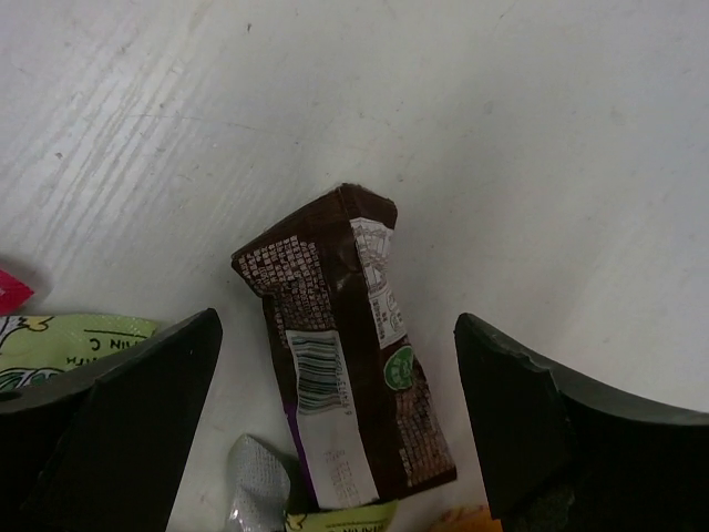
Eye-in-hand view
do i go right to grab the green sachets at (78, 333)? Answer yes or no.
No.
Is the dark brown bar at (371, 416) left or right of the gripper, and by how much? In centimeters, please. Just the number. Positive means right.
1.2
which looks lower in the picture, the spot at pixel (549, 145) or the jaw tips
The jaw tips.
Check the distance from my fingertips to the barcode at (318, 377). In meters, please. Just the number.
0.020
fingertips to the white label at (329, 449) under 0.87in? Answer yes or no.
No.
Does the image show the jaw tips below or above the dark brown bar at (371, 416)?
Above.
